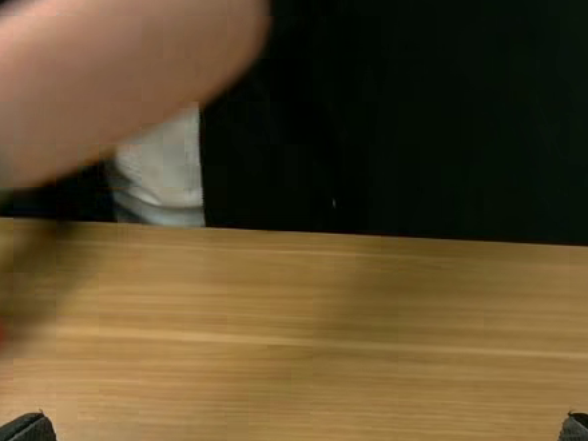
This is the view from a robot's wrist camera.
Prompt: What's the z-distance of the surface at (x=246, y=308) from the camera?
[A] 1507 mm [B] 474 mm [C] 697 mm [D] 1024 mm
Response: [B]

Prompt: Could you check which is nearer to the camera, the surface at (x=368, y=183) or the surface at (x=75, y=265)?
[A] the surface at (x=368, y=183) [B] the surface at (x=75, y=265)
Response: [B]

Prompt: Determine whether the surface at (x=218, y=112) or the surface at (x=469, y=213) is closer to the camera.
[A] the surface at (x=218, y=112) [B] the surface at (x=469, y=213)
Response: [A]

